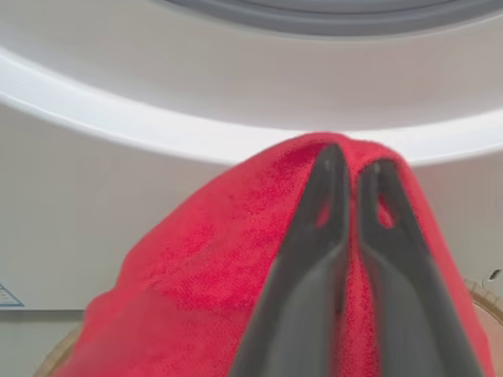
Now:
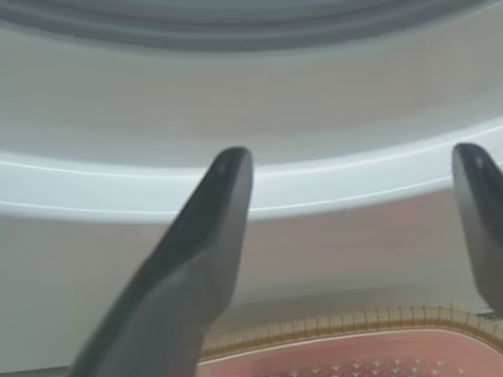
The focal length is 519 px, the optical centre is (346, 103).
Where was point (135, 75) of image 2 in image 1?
[232, 48]
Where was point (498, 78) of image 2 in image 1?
[502, 77]
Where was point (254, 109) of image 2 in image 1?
[313, 84]
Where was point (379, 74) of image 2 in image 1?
[412, 65]
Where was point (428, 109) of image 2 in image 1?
[446, 97]
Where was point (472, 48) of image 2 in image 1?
[484, 51]
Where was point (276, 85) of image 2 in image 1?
[333, 66]
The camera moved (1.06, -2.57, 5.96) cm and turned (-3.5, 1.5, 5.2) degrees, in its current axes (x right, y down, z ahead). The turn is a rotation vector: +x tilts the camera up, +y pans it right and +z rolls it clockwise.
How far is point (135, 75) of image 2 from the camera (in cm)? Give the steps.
Same point in image 1: (232, 48)
Lens distortion: small
With the camera's turn undone = (232, 48) rotated by (3.5, -1.5, -5.2) degrees = (211, 27)
Shift in x = 211 − 135 = 76 px
Pixels from centre = 211 − 346 = -135 px
Depth = (focal length × move right − pixels from centre × move ahead) / shift = (519 × 1.06 − (-135) × 5.96) / 76 = (550.14 − (-804.6)) / 76 = 1354.74 / 76 = 17.8 cm
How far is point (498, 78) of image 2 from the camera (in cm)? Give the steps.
Same point in image 1: (502, 77)
Lens distortion: small
With the camera's turn undone = (502, 77) rotated by (3.5, -1.5, -5.2) degrees = (484, 32)
Shift in y = 32 − 78 = -46 px
Pixels from centre = 32 − 103 = -71 px
Depth = (focal length × move down − pixels from centre × move ahead) / shift = (519 × (-2.57) − (-71) × 5.96) / (-46) = (-1333.83 − (-423.16)) / (-46) = -910.67 / (-46) = 19.8 cm
